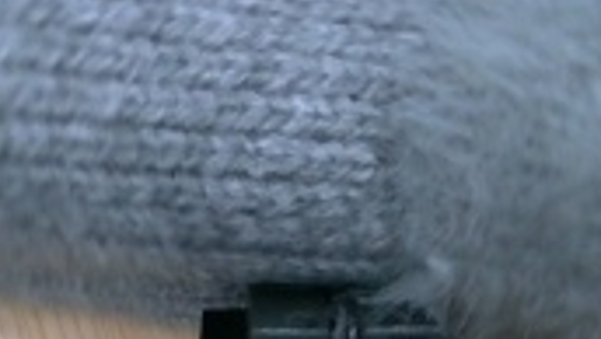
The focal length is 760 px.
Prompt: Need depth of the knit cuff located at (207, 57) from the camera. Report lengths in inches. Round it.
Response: roughly 3 in

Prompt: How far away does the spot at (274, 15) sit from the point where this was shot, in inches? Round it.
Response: roughly 3 in

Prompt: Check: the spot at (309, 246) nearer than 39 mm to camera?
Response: nope

